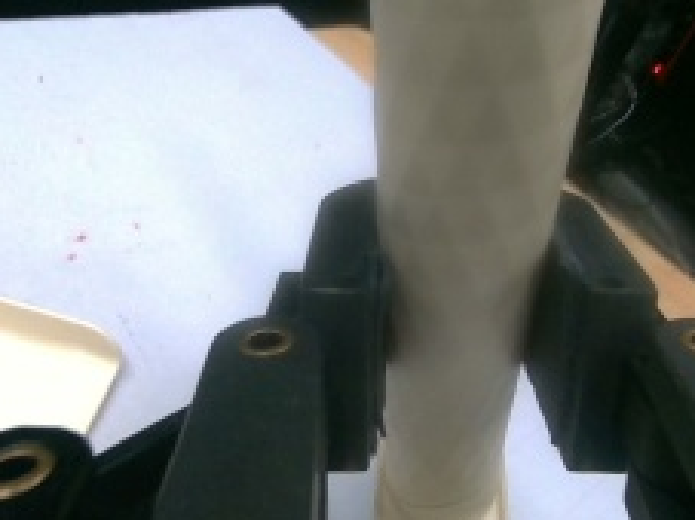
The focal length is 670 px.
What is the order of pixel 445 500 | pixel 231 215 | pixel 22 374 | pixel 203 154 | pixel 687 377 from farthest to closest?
1. pixel 203 154
2. pixel 231 215
3. pixel 22 374
4. pixel 445 500
5. pixel 687 377

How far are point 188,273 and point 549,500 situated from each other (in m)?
0.171

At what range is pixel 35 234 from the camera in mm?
285

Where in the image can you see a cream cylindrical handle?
(485, 160)

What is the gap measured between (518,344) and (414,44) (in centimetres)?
4.8

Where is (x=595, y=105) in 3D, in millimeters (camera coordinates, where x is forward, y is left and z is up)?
(1678, -650, 405)

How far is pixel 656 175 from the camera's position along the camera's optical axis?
1837 millimetres

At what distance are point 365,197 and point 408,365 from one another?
0.085 ft

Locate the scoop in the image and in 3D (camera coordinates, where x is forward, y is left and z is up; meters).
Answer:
[451, 240], at (0.078, -0.012, 0.002)

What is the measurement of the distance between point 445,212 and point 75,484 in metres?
0.045

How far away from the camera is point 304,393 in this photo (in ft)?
0.214

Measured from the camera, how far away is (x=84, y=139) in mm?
338

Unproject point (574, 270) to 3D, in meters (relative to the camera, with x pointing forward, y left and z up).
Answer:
(0.079, -0.027, -0.001)

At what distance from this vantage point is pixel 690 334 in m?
0.071

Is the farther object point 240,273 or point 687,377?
point 240,273

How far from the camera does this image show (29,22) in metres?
0.401

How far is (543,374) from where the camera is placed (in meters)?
0.089

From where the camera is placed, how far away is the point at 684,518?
0.067 m

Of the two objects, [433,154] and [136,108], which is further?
[136,108]
